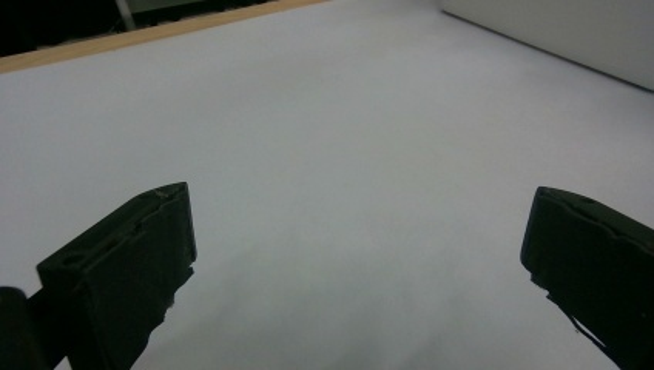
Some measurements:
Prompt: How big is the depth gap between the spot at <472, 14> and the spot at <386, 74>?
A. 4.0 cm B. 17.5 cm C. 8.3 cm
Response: C

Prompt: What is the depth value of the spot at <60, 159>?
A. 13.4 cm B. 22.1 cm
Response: B

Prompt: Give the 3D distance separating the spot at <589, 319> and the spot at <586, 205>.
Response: 2.5 cm.

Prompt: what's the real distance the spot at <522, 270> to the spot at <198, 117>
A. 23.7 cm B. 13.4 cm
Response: A

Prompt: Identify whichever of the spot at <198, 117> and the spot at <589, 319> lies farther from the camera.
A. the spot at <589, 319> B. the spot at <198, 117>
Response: B

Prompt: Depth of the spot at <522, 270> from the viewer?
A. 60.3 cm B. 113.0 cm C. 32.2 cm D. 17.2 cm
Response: D

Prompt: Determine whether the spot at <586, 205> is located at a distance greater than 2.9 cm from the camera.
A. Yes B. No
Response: A

